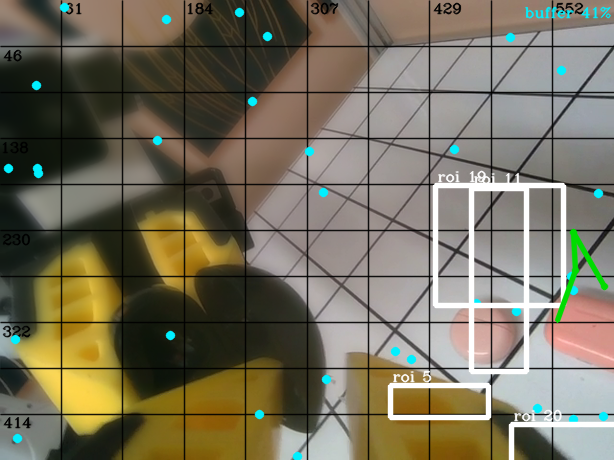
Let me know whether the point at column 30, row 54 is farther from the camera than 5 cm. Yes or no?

yes

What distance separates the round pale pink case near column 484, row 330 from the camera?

29.9 cm

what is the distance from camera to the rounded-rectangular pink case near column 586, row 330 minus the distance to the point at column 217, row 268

15.2 cm

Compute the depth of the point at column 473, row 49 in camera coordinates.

53.6 cm

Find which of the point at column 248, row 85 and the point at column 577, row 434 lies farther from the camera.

the point at column 248, row 85

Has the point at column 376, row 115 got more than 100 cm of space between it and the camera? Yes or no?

no

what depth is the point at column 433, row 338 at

34.3 cm

